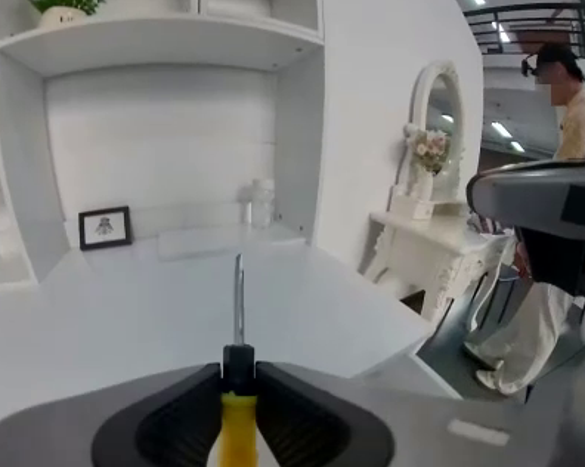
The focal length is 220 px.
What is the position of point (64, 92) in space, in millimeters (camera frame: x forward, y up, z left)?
(356, 417, 580)

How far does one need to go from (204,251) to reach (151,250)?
0.155 m

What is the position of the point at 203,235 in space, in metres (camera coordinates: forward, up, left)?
(0.596, -0.003, 0.251)

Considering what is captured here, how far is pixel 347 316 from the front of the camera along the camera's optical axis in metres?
0.356

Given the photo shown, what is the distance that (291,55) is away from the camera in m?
0.526

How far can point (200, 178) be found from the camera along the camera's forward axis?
0.641m

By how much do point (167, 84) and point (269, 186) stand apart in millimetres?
422

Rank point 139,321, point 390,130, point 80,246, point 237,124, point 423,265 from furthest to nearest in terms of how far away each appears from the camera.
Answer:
1. point 390,130
2. point 423,265
3. point 237,124
4. point 80,246
5. point 139,321

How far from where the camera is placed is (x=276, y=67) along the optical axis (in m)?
0.614

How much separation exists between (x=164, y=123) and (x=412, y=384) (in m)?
0.840

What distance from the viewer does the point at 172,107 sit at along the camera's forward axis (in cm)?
53.9

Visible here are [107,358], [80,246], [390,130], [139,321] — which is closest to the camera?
[107,358]

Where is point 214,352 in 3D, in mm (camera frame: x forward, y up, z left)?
(250, -154, 95)

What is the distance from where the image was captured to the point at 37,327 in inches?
7.53

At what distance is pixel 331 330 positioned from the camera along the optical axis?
0.321m

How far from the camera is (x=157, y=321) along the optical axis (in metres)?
0.280

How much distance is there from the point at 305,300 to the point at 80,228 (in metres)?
0.629

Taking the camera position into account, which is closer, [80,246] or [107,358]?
[107,358]

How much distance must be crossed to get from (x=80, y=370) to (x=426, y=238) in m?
1.075

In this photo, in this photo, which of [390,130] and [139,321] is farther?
[390,130]

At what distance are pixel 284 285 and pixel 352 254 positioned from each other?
2.525 feet

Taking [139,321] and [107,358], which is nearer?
[107,358]

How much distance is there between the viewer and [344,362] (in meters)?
0.265
